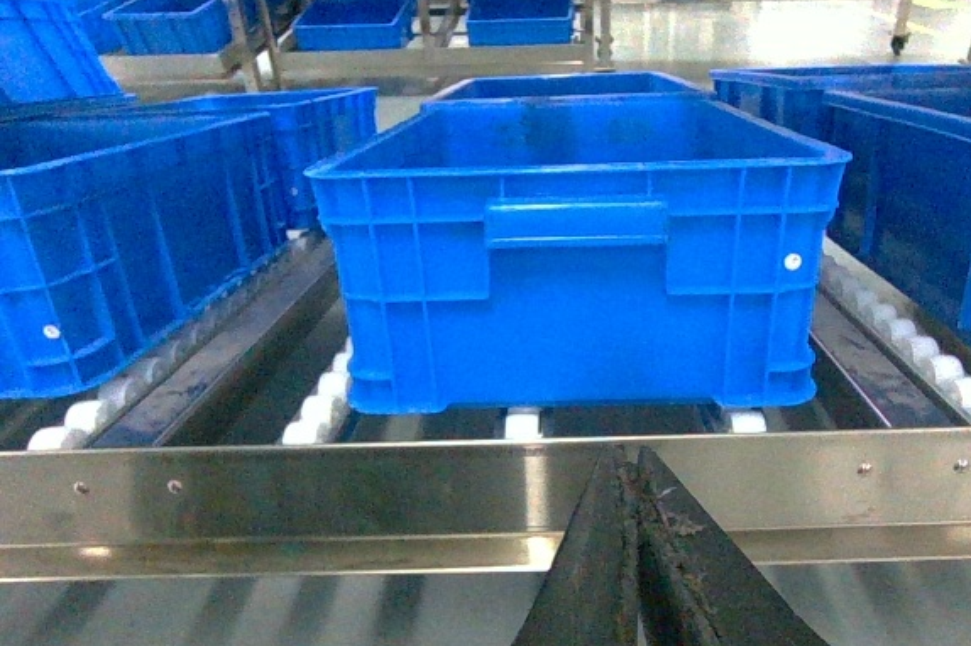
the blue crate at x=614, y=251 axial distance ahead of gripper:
30 cm
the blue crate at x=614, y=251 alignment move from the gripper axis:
2 cm to the right and 9 cm down
